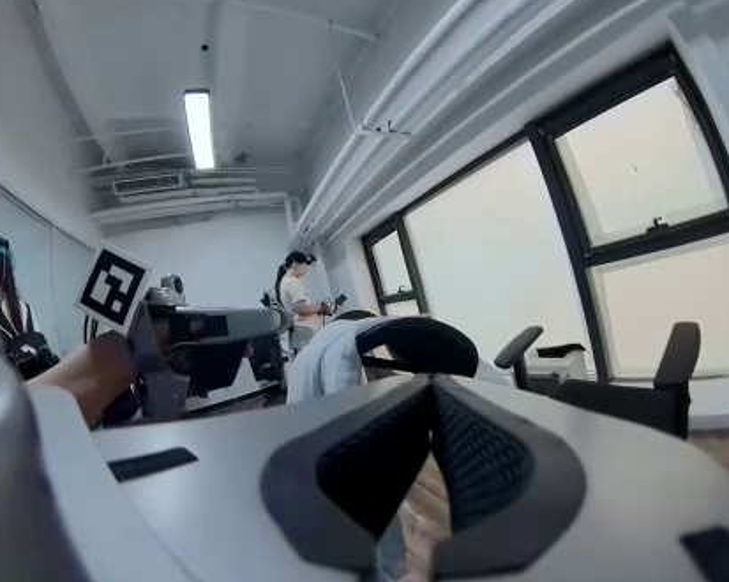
How far into the scene is point <634, 374>, counting from the camera? (Unit: m)
Answer: 1.02 meters.
is point <546, 101> nearer to camera compared to point <219, 212>
(yes/no)
Answer: Yes.
Looking at this photo, what's the depth of point <466, 108>? (Unit: m)
Answer: 1.28 meters.
I'm trying to figure out if point <343, 69> or point <518, 281> is closer to the camera. Which?
Answer: Point <518, 281>.
